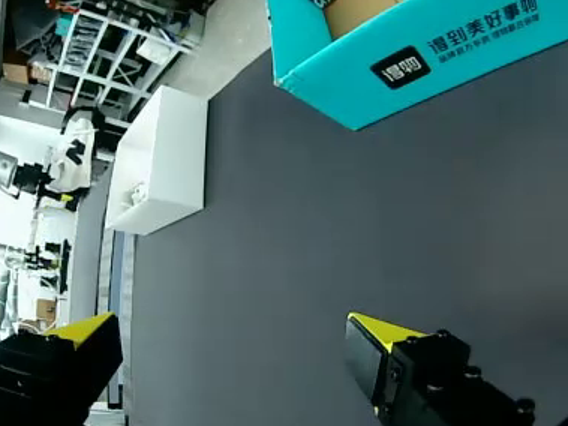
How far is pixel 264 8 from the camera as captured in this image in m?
2.195

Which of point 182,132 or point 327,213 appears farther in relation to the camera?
point 182,132

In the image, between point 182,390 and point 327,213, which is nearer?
point 327,213

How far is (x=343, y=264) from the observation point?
420mm

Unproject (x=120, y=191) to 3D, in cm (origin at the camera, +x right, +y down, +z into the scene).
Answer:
(-51.5, -6.8, 90.0)

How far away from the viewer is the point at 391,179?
38.8 cm

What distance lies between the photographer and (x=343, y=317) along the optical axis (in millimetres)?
402

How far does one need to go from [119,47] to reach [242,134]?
12.462ft

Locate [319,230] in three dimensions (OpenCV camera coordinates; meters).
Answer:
(0.053, 0.025, 0.462)

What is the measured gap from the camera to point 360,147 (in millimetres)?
431

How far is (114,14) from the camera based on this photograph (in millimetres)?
2453

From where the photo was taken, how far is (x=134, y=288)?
97.8 cm

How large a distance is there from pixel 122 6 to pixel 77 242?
2.420m

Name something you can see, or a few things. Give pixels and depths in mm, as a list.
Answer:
- teal box (453, 45): 264 mm

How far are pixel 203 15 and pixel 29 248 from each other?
11.837ft

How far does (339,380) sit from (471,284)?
0.698 ft

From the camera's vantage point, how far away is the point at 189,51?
9.956 feet

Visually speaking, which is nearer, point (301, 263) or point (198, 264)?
point (301, 263)
